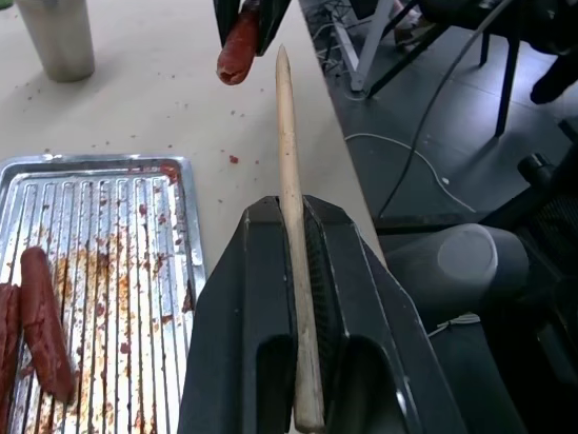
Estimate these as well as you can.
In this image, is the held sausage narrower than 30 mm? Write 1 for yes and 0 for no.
1

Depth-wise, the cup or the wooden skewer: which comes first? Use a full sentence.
Looking at the cup and the wooden skewer, what sits nearer the lens is the wooden skewer.

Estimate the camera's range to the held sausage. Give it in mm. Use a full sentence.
From where the picture was taken, the held sausage is about 197 mm away.

